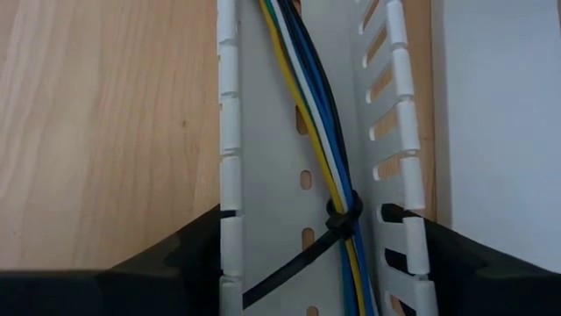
How far is pixel (334,182) away from pixel (258,261)? Measure in inches. -> Approximately 1.6 inches
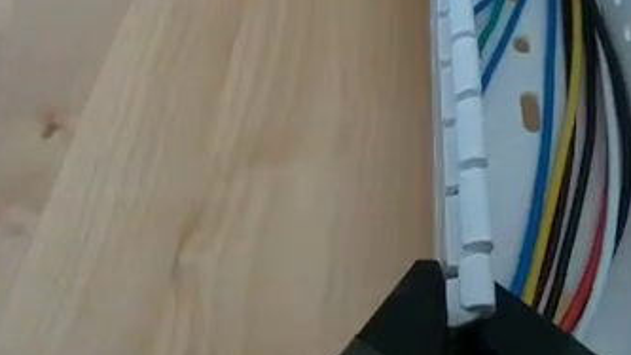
How far is pixel (491,25) away from pixel (71,251)? Measure in inches. -> Approximately 5.9 inches
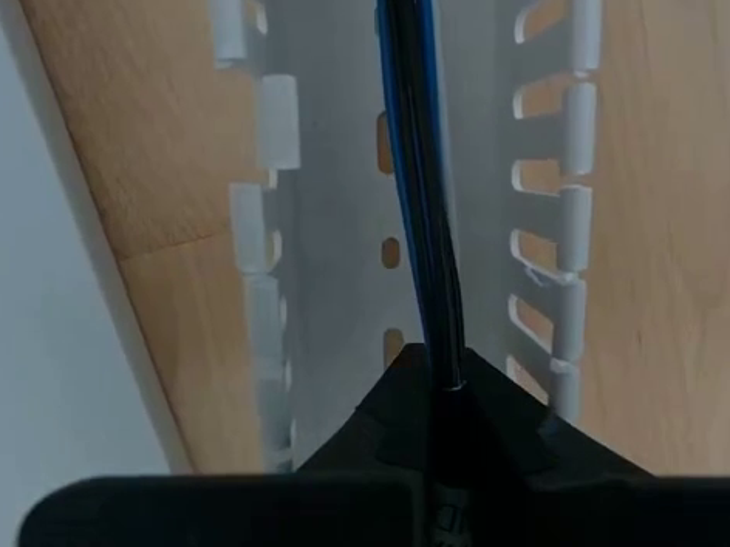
How far is pixel (178,499) away from pixel (339,510)? Measure in inches. -> Approximately 0.5 inches
